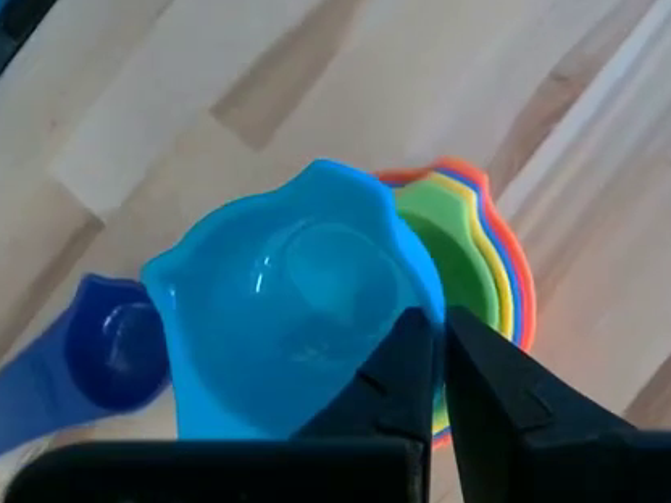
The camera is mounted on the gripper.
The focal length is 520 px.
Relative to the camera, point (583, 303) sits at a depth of 19.6 centimetres.
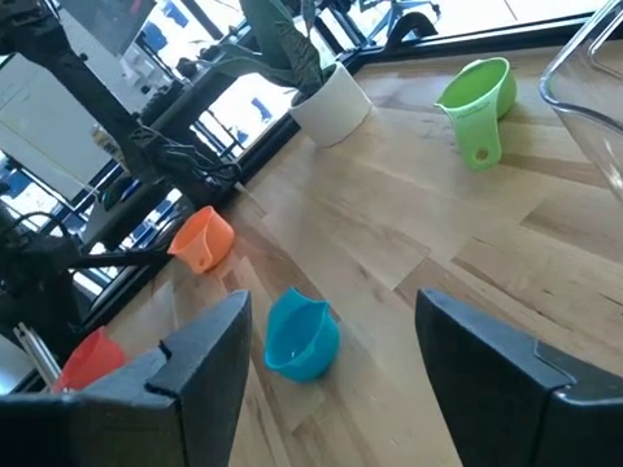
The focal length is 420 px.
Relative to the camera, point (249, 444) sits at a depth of 31.4 centimetres.
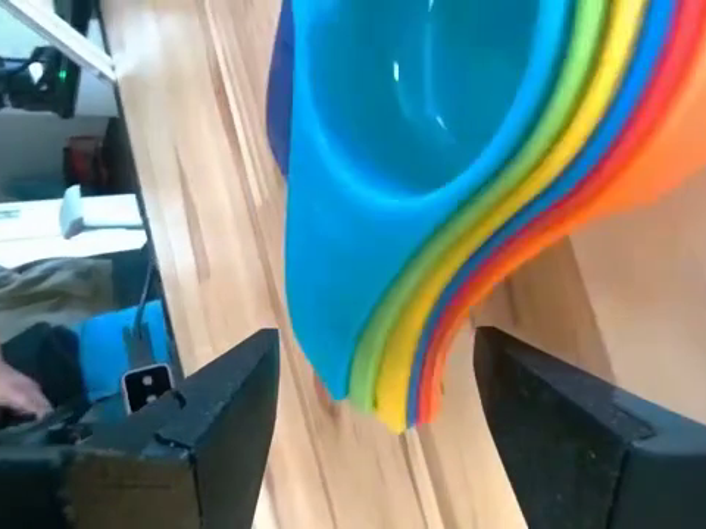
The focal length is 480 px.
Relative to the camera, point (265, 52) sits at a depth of 24.7 centimetres.
